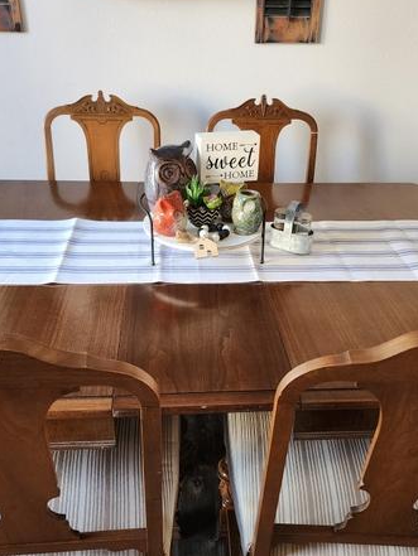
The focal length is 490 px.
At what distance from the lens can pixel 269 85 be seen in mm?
1751

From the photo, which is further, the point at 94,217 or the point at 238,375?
the point at 94,217

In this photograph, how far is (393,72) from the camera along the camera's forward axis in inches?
68.7

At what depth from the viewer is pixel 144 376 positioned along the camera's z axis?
0.56m

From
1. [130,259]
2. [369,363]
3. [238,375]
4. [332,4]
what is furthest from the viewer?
[332,4]

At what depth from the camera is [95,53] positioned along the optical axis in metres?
1.66

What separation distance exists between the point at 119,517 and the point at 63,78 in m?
1.43

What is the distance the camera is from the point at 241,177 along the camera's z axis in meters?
1.22

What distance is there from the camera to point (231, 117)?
5.05 ft

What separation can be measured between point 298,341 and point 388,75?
131cm

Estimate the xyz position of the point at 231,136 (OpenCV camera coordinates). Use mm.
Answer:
(53, -330, 1160)

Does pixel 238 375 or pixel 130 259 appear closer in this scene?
pixel 238 375

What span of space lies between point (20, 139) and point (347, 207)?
1.17 m

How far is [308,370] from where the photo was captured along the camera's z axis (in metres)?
0.55

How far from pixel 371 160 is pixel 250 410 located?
1467 mm

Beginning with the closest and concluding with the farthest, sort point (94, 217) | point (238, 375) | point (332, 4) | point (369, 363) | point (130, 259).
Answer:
1. point (369, 363)
2. point (238, 375)
3. point (130, 259)
4. point (94, 217)
5. point (332, 4)

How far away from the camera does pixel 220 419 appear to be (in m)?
1.54

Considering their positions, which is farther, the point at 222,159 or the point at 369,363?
the point at 222,159

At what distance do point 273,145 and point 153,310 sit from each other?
34.5 inches

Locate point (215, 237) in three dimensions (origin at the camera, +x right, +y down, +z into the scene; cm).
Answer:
(1, -9, 111)

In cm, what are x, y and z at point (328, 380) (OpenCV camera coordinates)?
(14, 12, 56)

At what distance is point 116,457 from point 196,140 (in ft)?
2.35

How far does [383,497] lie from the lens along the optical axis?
27.3 inches
